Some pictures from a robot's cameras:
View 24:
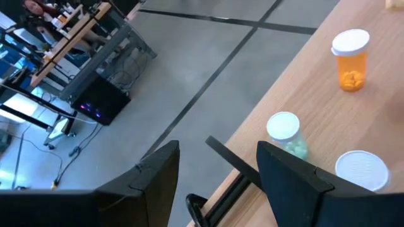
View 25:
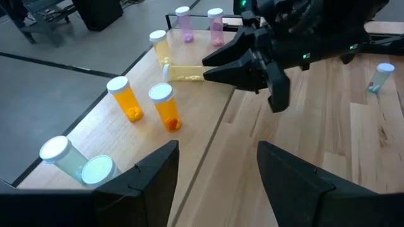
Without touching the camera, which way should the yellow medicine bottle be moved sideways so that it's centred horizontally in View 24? left
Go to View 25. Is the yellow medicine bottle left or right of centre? left
